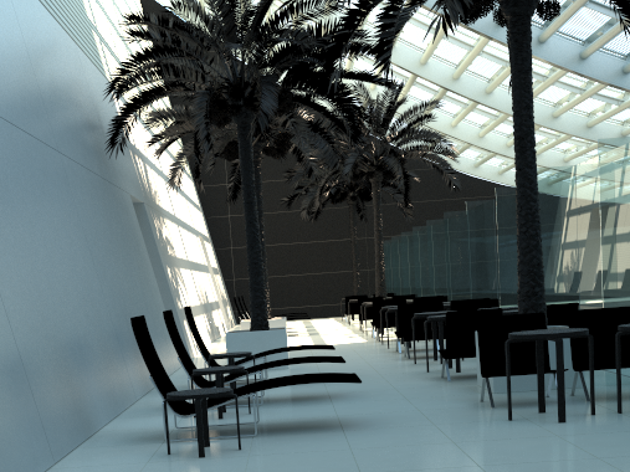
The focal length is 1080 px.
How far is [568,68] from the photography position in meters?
24.4

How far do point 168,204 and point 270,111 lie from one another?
38.2 ft

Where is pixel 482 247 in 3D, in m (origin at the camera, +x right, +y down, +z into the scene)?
(3.10, 0.26, 20.58)

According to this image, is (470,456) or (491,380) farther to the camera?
(491,380)

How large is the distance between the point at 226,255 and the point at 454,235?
67.0 feet

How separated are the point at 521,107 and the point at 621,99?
1589 cm

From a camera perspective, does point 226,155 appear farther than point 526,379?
Yes

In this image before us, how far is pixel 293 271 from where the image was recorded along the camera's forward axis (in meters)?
42.8

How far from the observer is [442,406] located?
1104 cm

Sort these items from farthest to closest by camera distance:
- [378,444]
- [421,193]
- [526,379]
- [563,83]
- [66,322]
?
[421,193] → [563,83] → [526,379] → [66,322] → [378,444]

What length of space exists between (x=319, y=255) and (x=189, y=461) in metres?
34.5

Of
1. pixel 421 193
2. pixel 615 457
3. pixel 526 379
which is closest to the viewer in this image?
pixel 615 457

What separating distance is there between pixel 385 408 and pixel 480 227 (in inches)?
386

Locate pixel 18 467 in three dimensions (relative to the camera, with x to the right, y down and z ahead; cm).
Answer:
(-217, 167, 764)

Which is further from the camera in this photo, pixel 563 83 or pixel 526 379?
pixel 563 83

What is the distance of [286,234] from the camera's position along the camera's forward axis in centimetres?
4292

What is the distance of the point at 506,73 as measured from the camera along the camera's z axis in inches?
1100

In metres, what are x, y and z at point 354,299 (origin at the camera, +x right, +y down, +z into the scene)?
(1.23, 2.01, 34.04)

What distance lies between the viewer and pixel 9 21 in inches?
522

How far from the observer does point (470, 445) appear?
8399 mm

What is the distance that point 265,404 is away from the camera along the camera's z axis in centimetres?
1237

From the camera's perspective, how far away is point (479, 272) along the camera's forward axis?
2056cm

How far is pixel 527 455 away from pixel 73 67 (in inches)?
478
